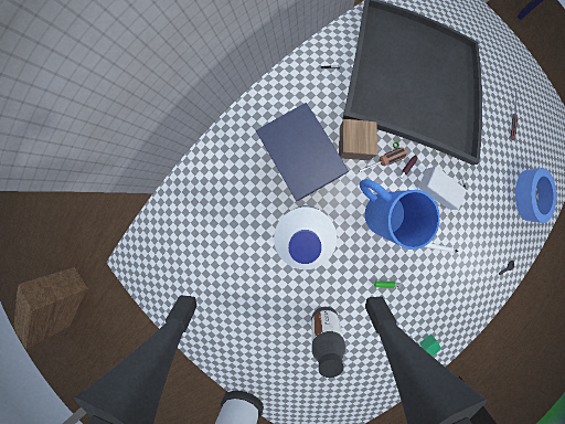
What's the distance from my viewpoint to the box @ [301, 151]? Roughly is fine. 0.29 m, roughly.
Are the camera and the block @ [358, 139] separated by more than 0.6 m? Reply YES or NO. NO
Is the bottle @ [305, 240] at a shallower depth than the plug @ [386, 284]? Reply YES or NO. YES
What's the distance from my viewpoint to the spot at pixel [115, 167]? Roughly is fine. The spot at pixel [115, 167] sits about 0.56 m away.
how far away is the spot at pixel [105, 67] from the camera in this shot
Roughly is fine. Roughly 0.31 m from the viewpoint.
